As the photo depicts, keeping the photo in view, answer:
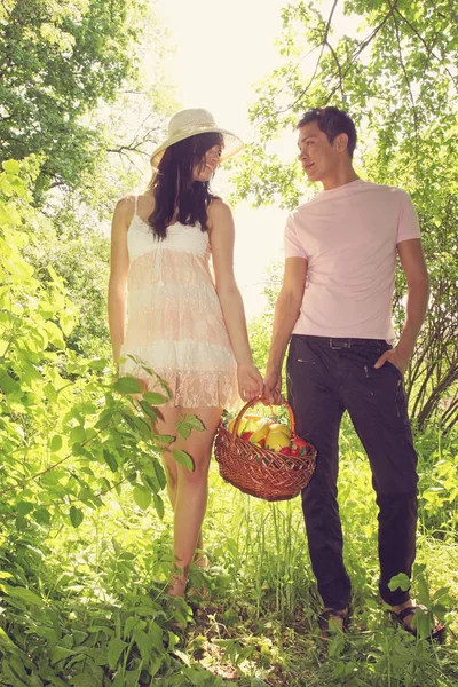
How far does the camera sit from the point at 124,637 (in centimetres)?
215

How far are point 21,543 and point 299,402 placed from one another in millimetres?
1185

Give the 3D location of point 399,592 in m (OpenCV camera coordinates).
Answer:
(0.68, 1.00, 2.64)

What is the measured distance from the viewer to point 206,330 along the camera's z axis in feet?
8.33

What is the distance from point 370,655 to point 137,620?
2.76ft

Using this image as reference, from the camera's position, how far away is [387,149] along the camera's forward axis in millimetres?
5645

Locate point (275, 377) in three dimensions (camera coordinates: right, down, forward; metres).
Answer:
(0.19, 0.14, 2.72)

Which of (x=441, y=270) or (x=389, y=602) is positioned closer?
(x=389, y=602)

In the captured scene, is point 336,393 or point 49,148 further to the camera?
point 49,148

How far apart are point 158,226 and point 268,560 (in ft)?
5.30

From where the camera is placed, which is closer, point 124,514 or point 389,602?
point 389,602

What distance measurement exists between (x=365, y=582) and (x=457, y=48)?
11.7ft

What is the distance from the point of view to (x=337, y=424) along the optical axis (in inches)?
107

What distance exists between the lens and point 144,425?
172 centimetres

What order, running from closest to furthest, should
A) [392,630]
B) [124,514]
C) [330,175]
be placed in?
[392,630]
[330,175]
[124,514]

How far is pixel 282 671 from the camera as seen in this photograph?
95.2 inches

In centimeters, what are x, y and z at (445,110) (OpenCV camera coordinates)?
(175, -188, 533)

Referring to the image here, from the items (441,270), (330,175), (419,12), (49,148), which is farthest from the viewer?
(49,148)

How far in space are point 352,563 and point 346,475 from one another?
85 centimetres

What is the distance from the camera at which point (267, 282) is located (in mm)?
10062

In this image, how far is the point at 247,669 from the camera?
2418 mm

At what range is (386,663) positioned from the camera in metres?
2.25

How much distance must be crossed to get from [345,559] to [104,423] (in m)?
1.84
